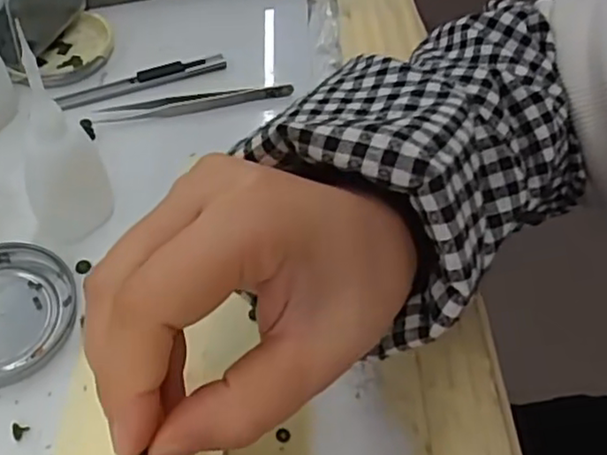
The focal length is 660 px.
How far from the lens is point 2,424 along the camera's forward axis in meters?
0.279

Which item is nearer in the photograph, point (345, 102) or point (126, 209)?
point (345, 102)

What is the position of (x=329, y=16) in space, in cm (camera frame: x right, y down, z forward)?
(1.7, -15.8, 49.3)

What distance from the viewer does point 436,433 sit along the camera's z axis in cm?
29.5

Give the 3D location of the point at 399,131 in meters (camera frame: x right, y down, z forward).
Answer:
(0.030, -0.031, 0.219)

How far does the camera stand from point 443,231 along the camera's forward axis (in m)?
0.211

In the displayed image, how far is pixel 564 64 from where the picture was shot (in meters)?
0.342

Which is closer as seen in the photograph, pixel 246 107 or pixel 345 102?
pixel 345 102

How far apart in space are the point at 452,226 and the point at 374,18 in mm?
313

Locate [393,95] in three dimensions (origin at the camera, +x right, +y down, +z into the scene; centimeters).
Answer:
(3.4, -5.2, 26.4)

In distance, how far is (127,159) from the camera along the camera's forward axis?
0.415 meters

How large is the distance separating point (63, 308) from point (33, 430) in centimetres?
6.3

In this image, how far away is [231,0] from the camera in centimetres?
52.3

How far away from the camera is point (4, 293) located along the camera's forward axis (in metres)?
0.322

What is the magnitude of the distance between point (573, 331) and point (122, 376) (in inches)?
18.21

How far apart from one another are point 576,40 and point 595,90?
0.099 feet

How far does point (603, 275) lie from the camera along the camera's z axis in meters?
0.547

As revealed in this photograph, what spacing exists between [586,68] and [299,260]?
217 mm

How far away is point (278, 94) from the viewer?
1.411 feet

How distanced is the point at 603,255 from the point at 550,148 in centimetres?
27.0
